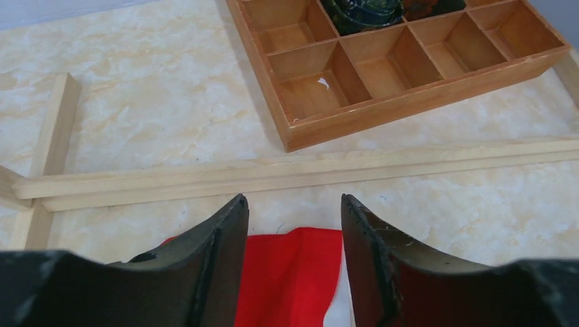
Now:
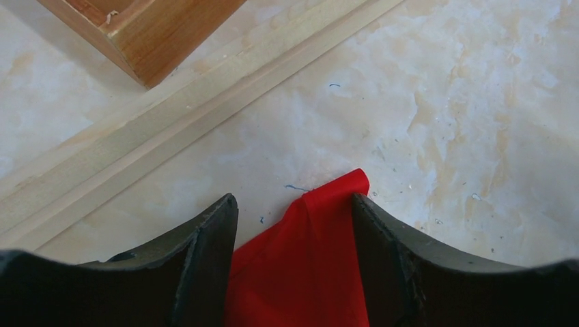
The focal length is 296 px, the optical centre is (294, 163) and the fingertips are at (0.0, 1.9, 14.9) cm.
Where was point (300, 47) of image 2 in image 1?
[370, 169]
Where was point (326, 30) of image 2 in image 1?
[389, 168]
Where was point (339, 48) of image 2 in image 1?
[395, 179]
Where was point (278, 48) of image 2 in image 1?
[359, 165]
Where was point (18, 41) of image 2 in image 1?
[244, 104]
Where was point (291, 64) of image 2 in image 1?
[361, 175]
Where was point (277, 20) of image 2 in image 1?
[365, 152]
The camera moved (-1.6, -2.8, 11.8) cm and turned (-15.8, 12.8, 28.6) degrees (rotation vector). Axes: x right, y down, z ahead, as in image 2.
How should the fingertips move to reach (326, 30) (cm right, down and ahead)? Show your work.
Same point in image 1: (389, 168)
Lens distortion: small
With the camera's turn undone = (389, 168) rotated by (15.8, -12.8, -28.6) degrees = (296, 58)
Disparity in x = 296 − 326 = -30 px
Pixels from centre = 296 − 294 = 2 px
Depth = (focal length × move right − pixels from centre × move ahead) ÷ disparity = (296 × (-1.6) − 2 × 11.8) ÷ (-30) = (-473.6 − 23.6) ÷ (-30) = -497.2 ÷ (-30) = 16.6 cm
Right of the camera = (x − centre x) × depth ÷ focal length = (326 − 294) × 16.6 ÷ 296 = 1.8 cm
Down from the camera = (y − centre y) × depth ÷ focal length = (30 − 163) × 16.6 ÷ 296 = -7.5 cm
From the fingertips = (right, down, depth) − fingertips = (1.8, -7.5, 16.6) − (0.0, 1.9, 14.9) = (1.8, -9.4, 1.7) cm
Between the fingers? no
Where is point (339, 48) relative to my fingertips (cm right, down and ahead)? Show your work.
Same point in image 1: (395, 179)
Lens distortion: small
With the camera's turn undone = (395, 179) rotated by (15.8, -12.8, -28.6) degrees = (306, 66)
Disparity in x = 306 − 339 = -33 px
Pixels from centre = 306 − 294 = 12 px
Depth = (focal length × move right − pixels from centre × move ahead) ÷ disparity = (296 × (-1.6) − 12 × 11.8) ÷ (-33) = (-473.6 − 141.6) ÷ (-33) = -615.2 ÷ (-33) = 18.6 cm
Right of the camera = (x − centre x) × depth ÷ focal length = (339 − 294) × 18.6 ÷ 296 = 2.8 cm
Down from the camera = (y − centre y) × depth ÷ focal length = (48 − 163) × 18.6 ÷ 296 = -7.2 cm
From the fingertips = (right, down, depth) − fingertips = (2.8, -7.2, 18.6) − (0.0, 1.9, 14.9) = (2.8, -9.1, 3.7) cm
Between the fingers? no
